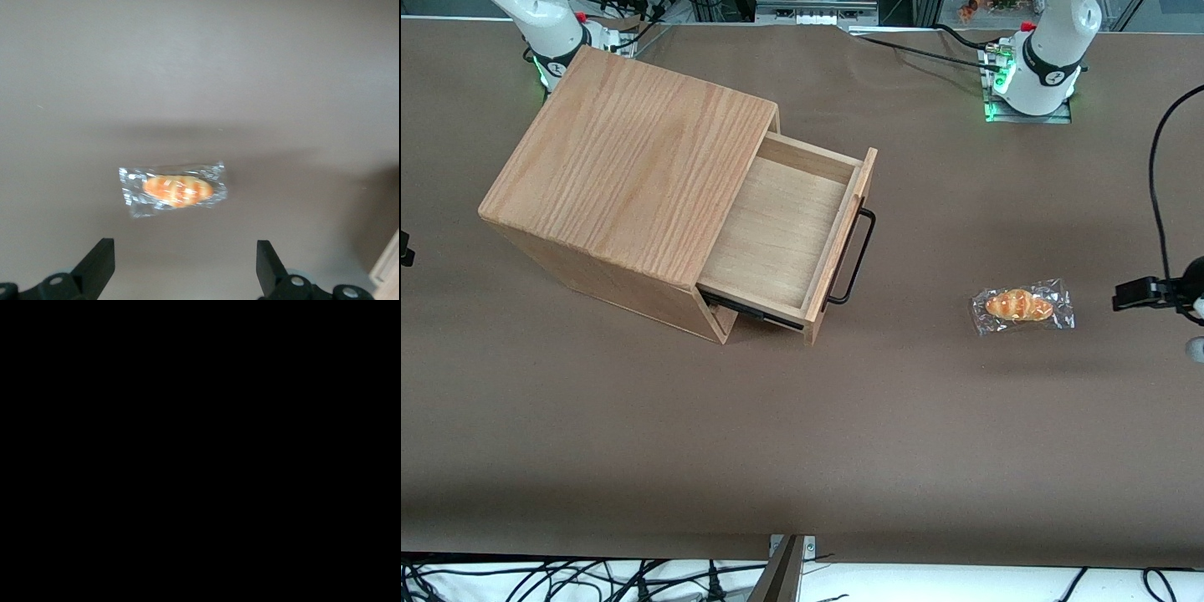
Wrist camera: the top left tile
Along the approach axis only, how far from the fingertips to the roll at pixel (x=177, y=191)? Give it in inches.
11.4 in.
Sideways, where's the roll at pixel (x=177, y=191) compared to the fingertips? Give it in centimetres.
Left: 3.2 cm.
